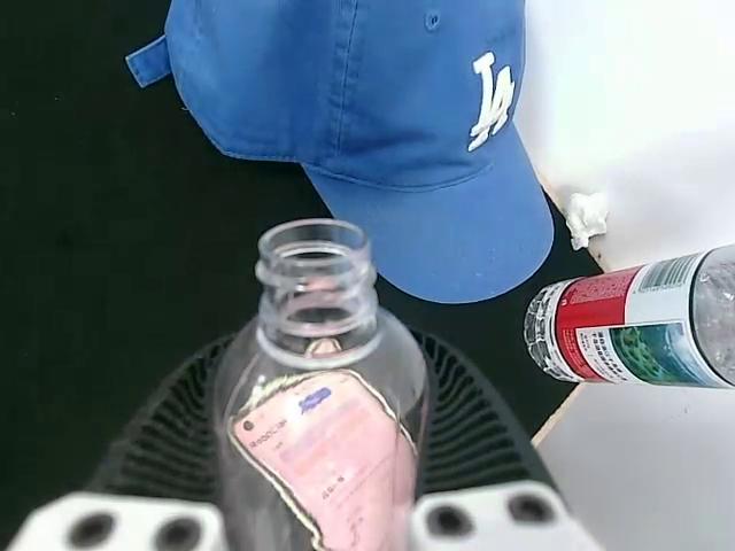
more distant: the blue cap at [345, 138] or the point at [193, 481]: blue cap at [345, 138]
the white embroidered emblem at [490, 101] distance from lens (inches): 9
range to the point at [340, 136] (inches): 9
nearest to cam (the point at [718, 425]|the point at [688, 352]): point at [688, 352]
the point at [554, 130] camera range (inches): 13
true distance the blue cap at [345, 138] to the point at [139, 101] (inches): 4
